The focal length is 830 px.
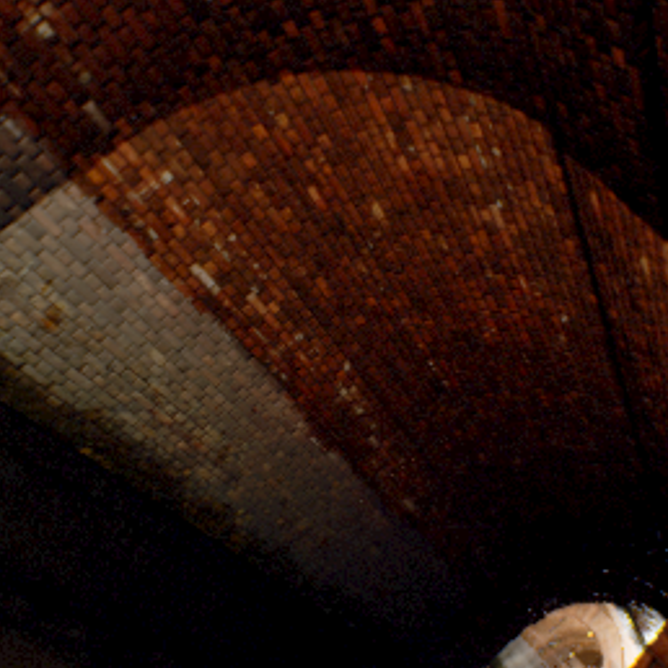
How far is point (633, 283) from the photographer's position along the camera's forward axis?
588cm

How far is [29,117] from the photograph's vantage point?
5320mm

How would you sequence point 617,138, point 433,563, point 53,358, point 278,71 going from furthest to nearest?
point 433,563 > point 53,358 > point 278,71 > point 617,138

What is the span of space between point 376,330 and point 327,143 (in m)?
2.32

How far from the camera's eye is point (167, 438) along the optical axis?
755 cm

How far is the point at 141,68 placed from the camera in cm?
547

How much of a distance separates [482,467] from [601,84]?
6.90 meters

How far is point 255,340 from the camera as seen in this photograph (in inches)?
293

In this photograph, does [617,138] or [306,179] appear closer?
[617,138]

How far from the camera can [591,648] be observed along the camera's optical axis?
3395cm

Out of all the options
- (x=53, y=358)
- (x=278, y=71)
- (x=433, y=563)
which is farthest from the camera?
(x=433, y=563)

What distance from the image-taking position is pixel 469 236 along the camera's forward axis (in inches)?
274

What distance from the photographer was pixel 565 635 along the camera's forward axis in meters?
32.3

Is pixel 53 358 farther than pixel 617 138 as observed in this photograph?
Yes

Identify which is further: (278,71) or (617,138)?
(278,71)

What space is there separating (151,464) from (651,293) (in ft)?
15.0

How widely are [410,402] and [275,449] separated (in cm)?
163

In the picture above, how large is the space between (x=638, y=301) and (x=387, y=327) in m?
2.64

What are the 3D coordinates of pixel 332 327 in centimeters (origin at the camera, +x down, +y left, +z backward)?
(-3, 1, -781)

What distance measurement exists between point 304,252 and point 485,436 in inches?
161

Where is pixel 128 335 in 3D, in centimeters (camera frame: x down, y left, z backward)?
(3, 165, -667)

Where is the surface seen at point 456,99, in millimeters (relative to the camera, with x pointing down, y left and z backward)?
(-1553, -828, -5681)

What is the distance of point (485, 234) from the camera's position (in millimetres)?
6879
